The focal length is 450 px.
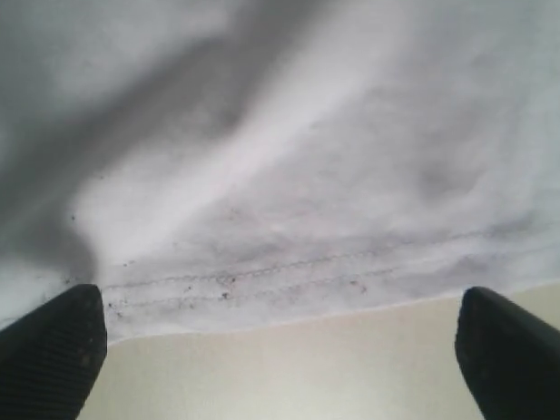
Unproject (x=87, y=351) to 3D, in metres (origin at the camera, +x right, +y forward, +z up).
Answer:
(-0.046, 0.110, -0.034)

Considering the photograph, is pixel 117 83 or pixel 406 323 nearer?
pixel 117 83

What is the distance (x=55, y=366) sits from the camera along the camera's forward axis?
0.097 m

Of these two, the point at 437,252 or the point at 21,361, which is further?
the point at 437,252

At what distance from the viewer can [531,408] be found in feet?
0.298

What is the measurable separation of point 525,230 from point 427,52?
70mm

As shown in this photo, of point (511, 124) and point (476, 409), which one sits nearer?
point (511, 124)

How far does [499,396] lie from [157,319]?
0.099 meters

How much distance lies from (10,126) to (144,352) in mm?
83

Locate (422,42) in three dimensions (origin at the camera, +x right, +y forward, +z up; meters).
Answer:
(0.041, 0.127, 0.048)

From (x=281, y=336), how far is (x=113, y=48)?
106mm

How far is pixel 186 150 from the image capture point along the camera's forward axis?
12.7cm

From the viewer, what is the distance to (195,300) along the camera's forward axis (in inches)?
5.71

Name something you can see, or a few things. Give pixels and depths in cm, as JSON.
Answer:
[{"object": "stitched hem", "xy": [309, 267], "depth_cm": 15.0}]

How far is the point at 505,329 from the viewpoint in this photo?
0.099 m

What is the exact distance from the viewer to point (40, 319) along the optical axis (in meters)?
0.095

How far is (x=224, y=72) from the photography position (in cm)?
12.2

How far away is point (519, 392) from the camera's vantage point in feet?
0.311
